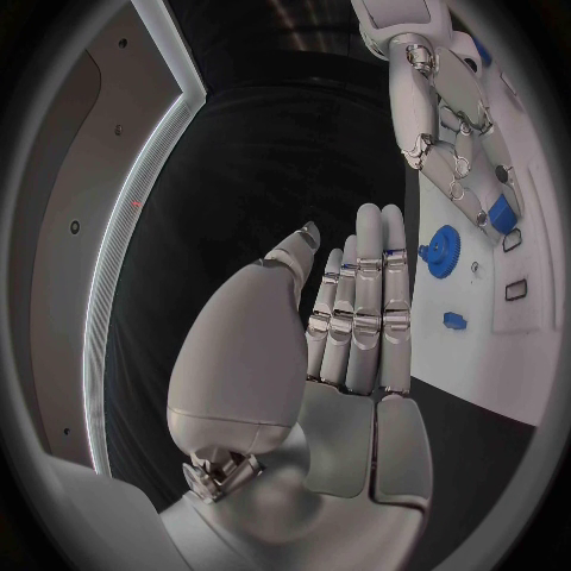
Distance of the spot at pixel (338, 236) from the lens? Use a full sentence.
Along the camera's viewing axis, the spot at pixel (338, 236) is 59.4 cm out.
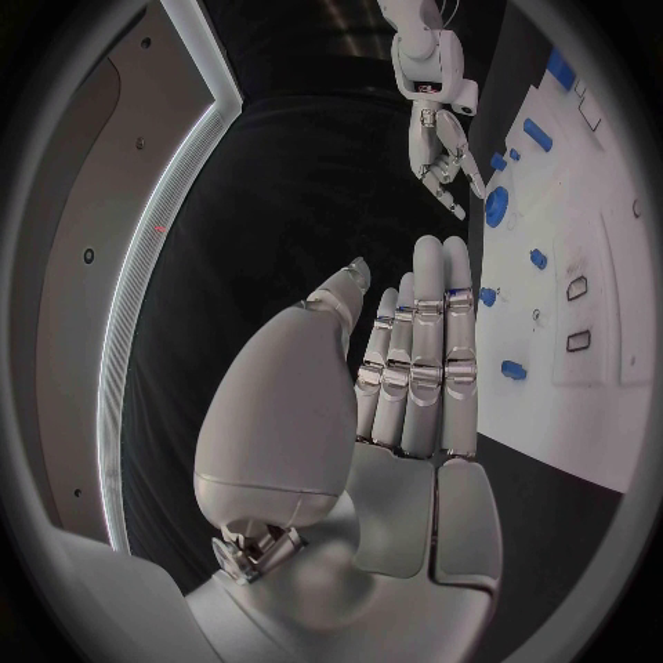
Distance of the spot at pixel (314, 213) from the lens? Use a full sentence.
Along the camera's viewing axis, the spot at pixel (314, 213) is 63.2 cm out.
